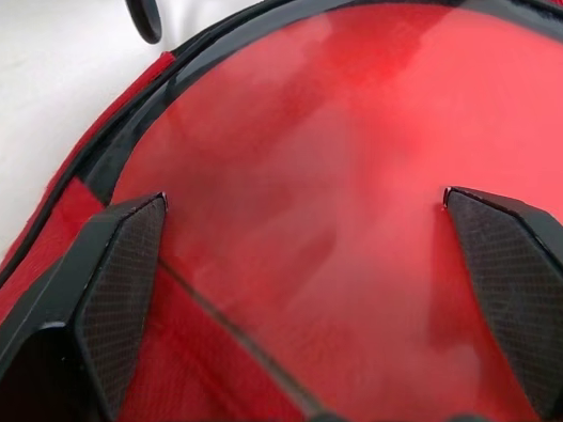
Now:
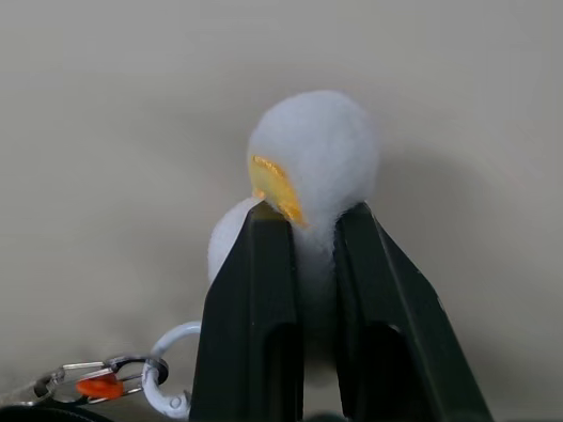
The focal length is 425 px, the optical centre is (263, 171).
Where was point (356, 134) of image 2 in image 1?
out of view
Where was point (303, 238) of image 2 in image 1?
out of view
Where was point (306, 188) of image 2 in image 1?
out of view
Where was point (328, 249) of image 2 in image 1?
out of view
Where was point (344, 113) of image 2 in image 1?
out of view
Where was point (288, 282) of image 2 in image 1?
on the gripper
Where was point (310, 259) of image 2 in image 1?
out of view
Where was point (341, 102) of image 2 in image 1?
out of view
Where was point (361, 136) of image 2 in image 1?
out of view
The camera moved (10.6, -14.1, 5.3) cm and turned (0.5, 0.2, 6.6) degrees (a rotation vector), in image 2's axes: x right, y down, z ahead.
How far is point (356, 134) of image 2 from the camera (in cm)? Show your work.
Same point in image 1: out of view, so can't triangulate
Depth by eye ≈ 8.1 cm
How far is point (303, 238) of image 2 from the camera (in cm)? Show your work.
Same point in image 1: out of view, so can't triangulate
Depth by eye ≈ 7.5 cm
